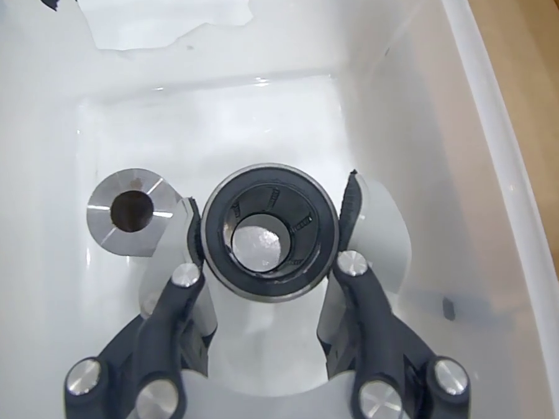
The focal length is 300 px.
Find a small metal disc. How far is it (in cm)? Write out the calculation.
Pixel: (128, 210)
Edges: (108, 251), (149, 170)
Span in pixels = sqrt((149 - 108)^2 + (251 - 170)^2) = 91 px
Real span ≈ 3.8 cm
Depth = focal length * real span / span in pixels = 300 * 3.8 / 91 = 12.5 cm
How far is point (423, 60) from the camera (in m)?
0.121
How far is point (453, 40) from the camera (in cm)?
10.3
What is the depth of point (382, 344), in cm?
6.8
